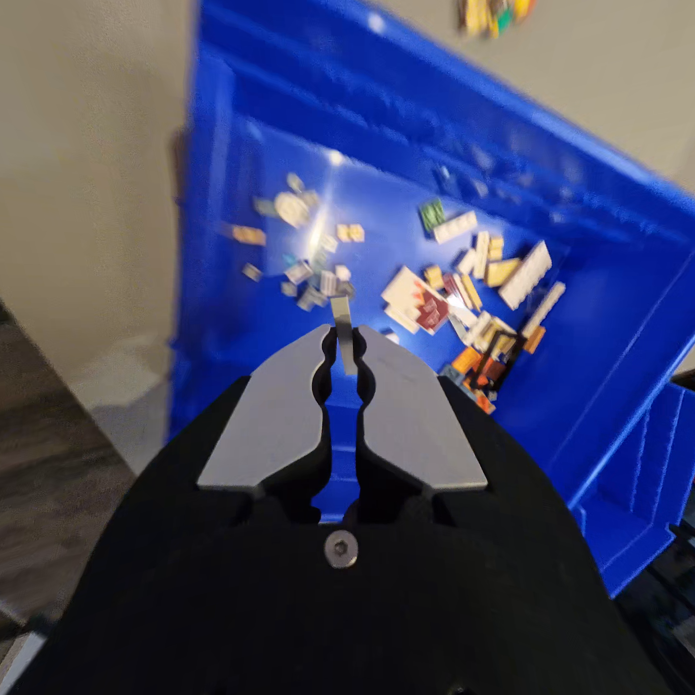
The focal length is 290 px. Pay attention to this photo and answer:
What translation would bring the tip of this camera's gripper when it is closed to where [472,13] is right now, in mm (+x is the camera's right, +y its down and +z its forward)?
(72, -181, 21)

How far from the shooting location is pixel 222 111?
12.8cm

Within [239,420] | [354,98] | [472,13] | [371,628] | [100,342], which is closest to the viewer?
[371,628]

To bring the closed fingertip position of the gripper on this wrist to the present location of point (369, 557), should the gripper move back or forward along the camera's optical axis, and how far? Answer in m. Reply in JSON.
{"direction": "back", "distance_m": 0.096}

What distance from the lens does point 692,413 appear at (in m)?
0.345

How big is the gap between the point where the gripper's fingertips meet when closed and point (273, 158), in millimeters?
120

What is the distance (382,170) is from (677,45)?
0.226 m

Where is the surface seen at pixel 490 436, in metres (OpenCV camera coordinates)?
(0.037, 0.023, 0.075)

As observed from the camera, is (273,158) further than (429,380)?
Yes

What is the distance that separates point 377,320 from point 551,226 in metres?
0.141

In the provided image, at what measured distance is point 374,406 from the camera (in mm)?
84

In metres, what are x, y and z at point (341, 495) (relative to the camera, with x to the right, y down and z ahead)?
(-0.004, 0.095, 0.187)

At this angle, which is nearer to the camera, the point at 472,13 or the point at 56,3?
the point at 56,3

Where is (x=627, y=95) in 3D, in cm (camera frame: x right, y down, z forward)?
(20.0, -18.0, 20.8)

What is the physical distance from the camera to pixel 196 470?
6.7 centimetres

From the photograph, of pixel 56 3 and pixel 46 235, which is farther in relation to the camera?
pixel 46 235

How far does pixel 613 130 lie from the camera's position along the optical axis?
0.711ft

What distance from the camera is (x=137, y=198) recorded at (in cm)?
17.3

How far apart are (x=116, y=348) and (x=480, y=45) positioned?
30.7cm

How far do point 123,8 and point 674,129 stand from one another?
1.221ft

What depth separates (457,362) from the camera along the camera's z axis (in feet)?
0.877

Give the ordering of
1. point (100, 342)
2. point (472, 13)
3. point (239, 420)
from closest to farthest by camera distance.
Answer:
1. point (239, 420)
2. point (472, 13)
3. point (100, 342)

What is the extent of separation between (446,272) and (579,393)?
0.138 meters

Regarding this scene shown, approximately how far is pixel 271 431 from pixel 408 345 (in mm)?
192

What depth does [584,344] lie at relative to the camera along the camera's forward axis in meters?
0.226

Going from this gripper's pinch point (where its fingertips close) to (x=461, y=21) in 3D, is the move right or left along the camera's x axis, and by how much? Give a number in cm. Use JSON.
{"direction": "right", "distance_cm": 6.8}

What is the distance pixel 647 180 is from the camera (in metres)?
0.127
